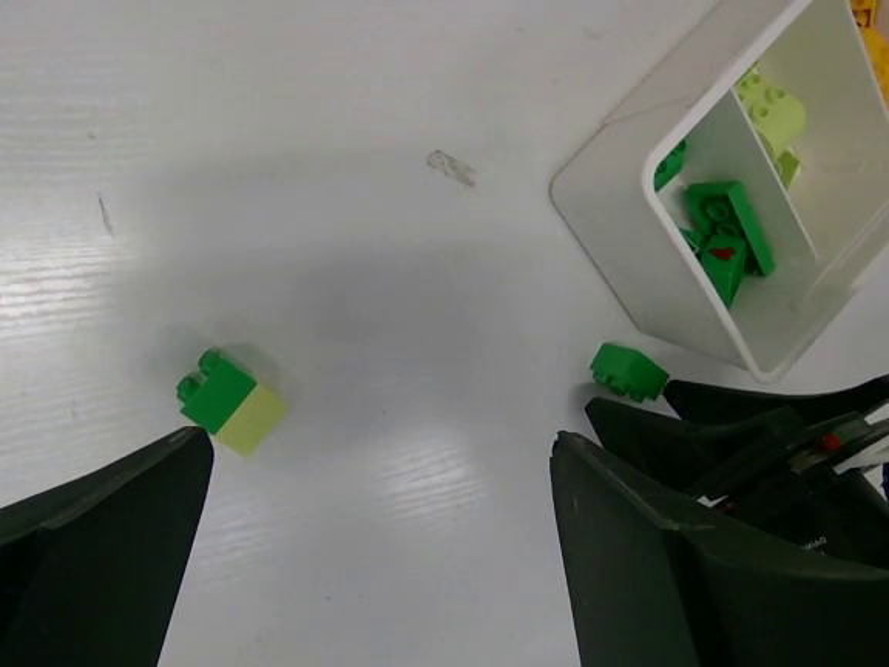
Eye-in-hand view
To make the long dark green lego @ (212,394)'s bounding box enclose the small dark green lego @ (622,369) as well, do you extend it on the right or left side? Right
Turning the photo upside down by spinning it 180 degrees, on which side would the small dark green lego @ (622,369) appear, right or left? Left
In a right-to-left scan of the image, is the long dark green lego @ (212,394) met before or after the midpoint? After
